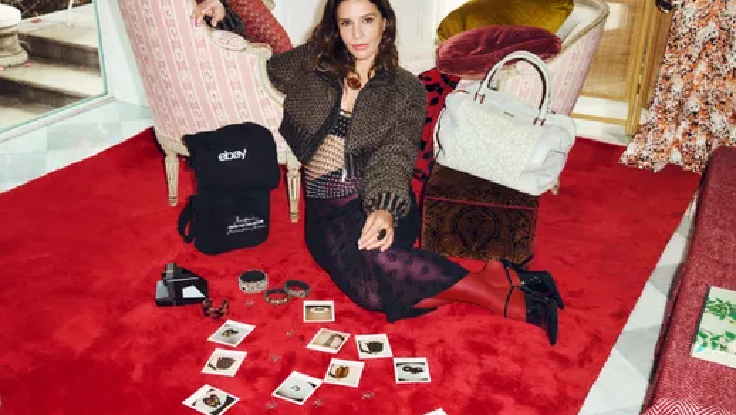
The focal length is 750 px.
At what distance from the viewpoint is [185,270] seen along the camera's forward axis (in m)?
2.95

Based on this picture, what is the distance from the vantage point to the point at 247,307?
2.83 meters

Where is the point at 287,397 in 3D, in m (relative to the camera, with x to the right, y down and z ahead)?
(-0.25, 0.59, 2.37)

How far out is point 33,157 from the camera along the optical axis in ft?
13.4

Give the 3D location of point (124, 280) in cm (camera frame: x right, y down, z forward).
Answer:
(-96, 29, 299)

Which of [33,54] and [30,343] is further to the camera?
[33,54]

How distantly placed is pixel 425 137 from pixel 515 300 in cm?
106

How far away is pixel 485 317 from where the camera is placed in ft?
9.08

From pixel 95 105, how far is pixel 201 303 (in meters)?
2.48

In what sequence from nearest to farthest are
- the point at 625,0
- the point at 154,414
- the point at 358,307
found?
1. the point at 154,414
2. the point at 358,307
3. the point at 625,0

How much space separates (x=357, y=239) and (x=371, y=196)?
0.27m

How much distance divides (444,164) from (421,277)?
588mm

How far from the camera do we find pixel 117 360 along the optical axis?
8.33 feet

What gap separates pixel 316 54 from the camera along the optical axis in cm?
275

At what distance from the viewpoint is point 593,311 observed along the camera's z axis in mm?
2828

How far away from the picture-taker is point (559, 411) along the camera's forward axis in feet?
7.70

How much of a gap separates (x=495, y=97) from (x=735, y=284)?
1.35 meters

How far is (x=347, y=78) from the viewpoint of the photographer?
2713 millimetres

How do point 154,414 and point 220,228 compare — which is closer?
point 154,414

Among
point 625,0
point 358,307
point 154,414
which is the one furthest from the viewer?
point 625,0

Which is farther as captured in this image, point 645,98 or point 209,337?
point 645,98

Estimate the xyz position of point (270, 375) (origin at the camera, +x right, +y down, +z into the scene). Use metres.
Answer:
(-0.32, 0.55, 2.47)

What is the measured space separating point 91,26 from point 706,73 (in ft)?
12.2
